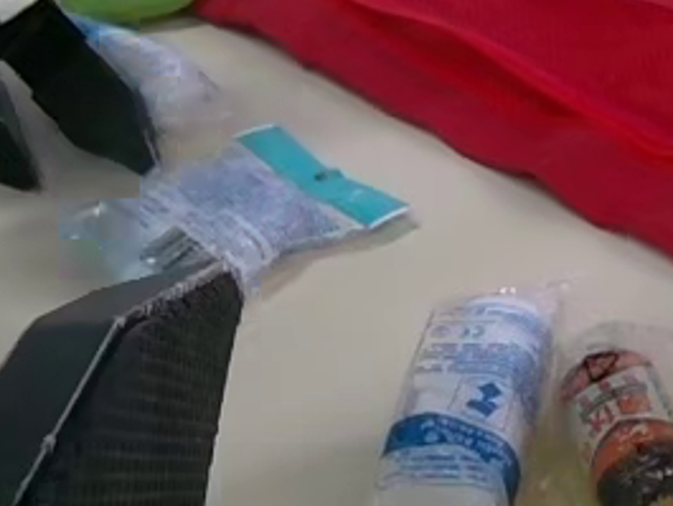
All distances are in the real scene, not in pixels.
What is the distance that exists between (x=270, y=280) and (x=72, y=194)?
83 mm

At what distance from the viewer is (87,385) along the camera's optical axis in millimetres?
73

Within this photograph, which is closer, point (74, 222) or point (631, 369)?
point (631, 369)

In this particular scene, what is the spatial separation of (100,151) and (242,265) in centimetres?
8.9

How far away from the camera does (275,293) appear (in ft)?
0.996

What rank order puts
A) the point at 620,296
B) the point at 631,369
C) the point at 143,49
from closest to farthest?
the point at 631,369 → the point at 620,296 → the point at 143,49

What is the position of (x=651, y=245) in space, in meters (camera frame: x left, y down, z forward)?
(-0.106, -0.003, 0.321)

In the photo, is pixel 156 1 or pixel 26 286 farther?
pixel 156 1

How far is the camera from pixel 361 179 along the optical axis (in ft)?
1.162

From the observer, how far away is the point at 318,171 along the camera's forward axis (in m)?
0.354

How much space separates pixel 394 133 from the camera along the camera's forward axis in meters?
0.381

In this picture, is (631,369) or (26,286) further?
(26,286)

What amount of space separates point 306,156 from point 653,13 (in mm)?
182

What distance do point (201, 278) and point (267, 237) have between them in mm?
210

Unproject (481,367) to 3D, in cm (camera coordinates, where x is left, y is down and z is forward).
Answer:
(-3.6, 2.8, 23.9)

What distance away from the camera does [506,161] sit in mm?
355

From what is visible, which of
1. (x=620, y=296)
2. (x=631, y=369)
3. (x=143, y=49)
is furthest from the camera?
(x=143, y=49)

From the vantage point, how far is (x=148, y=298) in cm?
8.9

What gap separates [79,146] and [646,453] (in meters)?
0.232

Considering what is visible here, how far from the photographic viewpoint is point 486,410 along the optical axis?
0.227m

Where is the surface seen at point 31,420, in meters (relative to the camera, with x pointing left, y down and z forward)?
(0.020, 0.011, 0.070)

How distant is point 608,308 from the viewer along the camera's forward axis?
0.966ft
